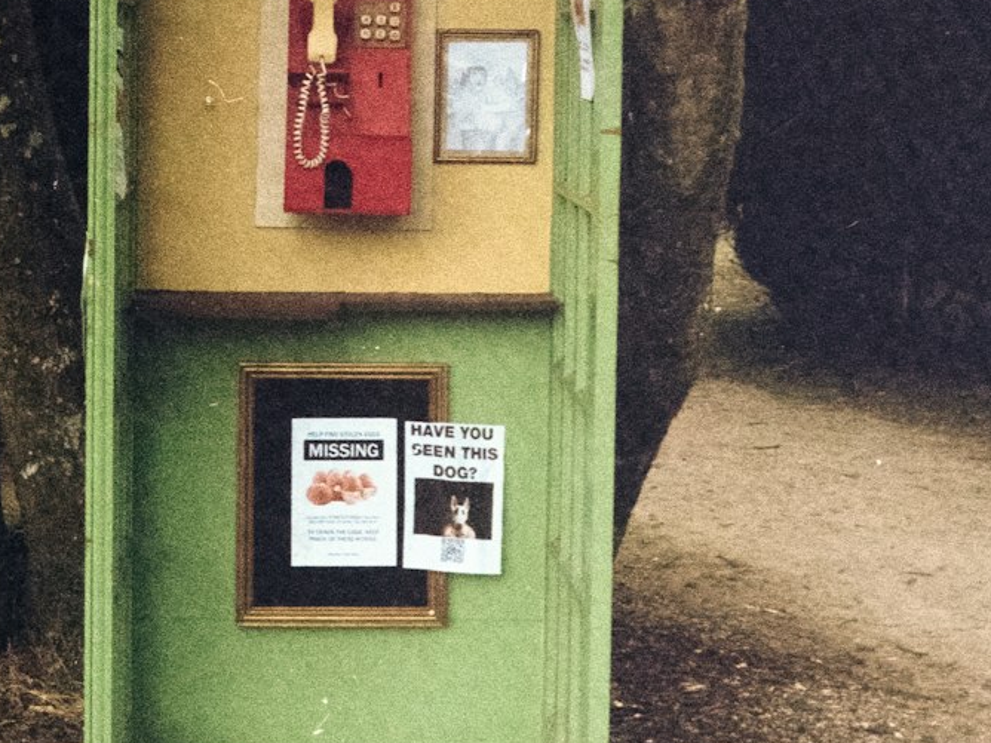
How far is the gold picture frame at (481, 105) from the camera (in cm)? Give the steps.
Opposite edges: (487, 31), (487, 162)
Real size: about 31.7 cm
Size in the image = 162 - 31 = 131 px
Focal length: about 2220 px
Distance = focal length * real size / size in the image = 2220 * 31.7 / 131 = 537.2 cm
